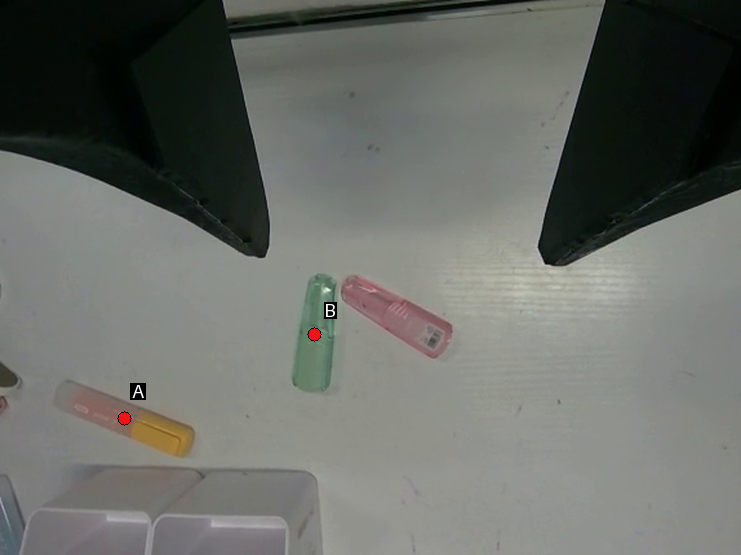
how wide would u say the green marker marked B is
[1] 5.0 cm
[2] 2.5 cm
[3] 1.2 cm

2

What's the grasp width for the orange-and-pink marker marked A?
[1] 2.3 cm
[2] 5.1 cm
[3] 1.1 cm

1

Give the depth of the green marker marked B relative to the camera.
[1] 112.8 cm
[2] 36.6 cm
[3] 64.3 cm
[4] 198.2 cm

2

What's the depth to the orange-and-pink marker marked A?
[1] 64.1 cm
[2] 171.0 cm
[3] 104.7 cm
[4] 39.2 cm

4

